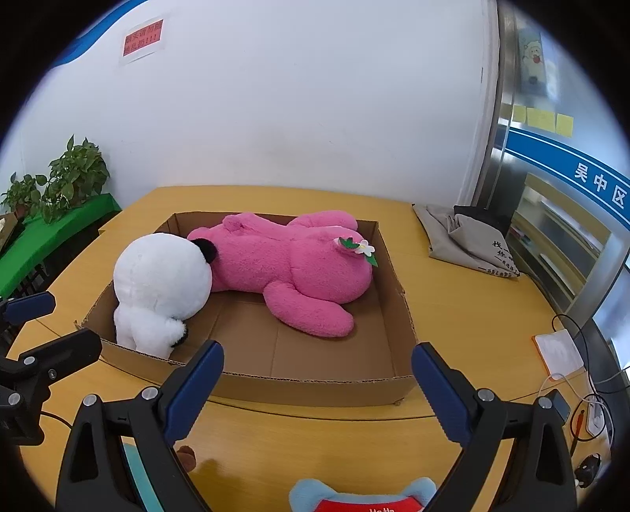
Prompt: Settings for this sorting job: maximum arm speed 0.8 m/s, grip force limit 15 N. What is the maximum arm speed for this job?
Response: The maximum arm speed is 0.8 m/s.

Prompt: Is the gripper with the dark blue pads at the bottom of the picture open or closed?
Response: The gripper is open.

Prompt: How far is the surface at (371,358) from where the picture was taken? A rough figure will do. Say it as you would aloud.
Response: Thirty-three centimetres

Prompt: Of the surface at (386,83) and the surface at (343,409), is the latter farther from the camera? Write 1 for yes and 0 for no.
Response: 0

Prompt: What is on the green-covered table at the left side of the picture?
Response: There are leafy green plants on it.

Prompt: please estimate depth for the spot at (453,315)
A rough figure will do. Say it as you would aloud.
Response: Forty-one centimetres

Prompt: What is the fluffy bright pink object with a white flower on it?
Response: A stuffed toy

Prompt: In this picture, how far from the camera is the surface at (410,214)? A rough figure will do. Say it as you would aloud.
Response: Seventy-nine centimetres

